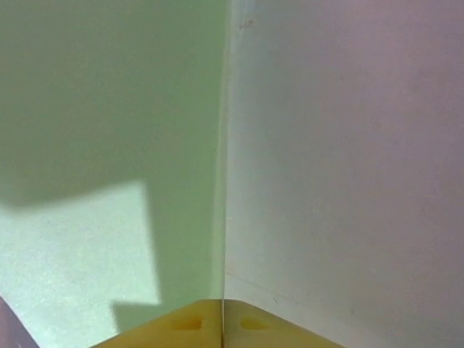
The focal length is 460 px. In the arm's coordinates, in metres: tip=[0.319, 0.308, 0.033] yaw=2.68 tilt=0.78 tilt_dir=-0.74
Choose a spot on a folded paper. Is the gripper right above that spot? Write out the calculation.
Folded paper: pixel (79, 114)
Going straight down, the gripper lands at: (281, 286)
Gap right in the picture ≈ -0.066 m
Gap up in the picture ≈ 0.034 m
Picture right, in the arm's axes = (cos(yaw), sin(yaw)) = (cos(2.68), sin(2.68)) = (-0.895, 0.445)
Picture up, in the arm's axes = (-sin(yaw), cos(yaw)) = (-0.445, -0.895)
Move = gap right · picture right + gap up · picture up = -0.066 · (-0.895, 0.445) + 0.034 · (-0.445, -0.895) = (0.044, -0.060) m
New position = tip + move = (0.319, 0.308) + (0.044, -0.060) = (0.363, 0.248) m
Length of the move = √(0.044² + (-0.060)²) = 0.074 m
Lined up (within 0.02 m)? 0.074 ≥ 0.02, so no
